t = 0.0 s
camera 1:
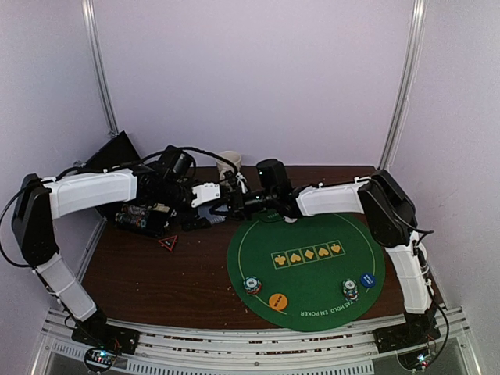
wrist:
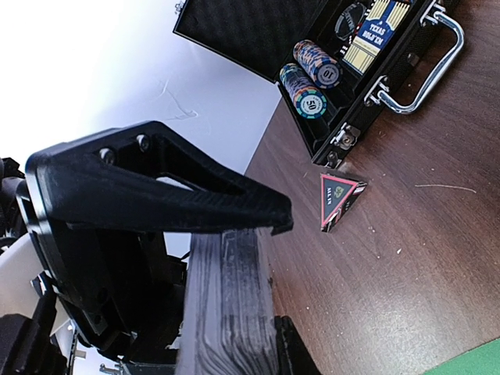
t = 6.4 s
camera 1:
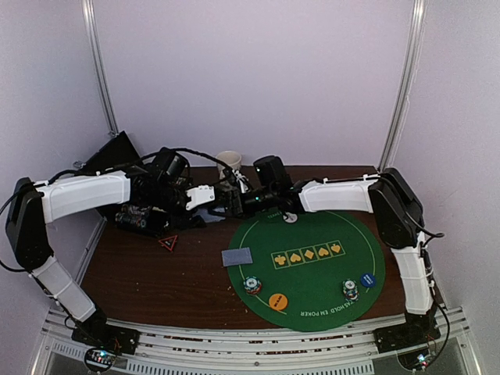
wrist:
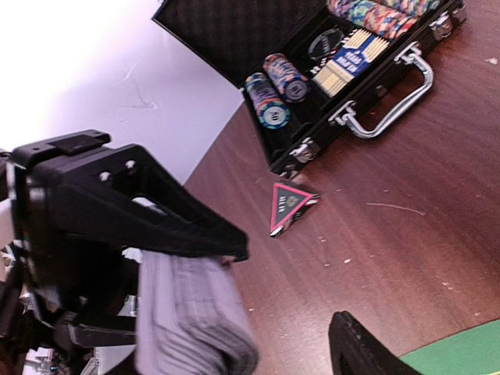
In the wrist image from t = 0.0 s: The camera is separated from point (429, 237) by sixteen centimetres.
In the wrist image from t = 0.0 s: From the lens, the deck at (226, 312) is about seven centimetres away.
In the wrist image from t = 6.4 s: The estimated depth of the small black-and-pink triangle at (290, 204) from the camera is twenty-eight centimetres.
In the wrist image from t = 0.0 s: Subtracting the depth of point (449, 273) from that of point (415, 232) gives four centimetres.
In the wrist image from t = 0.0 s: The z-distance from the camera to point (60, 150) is seven centimetres.
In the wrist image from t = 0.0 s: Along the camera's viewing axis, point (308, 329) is twenty-five centimetres out.
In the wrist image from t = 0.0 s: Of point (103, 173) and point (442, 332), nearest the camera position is point (103, 173).
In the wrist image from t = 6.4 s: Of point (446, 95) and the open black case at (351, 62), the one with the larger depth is the open black case at (351, 62).
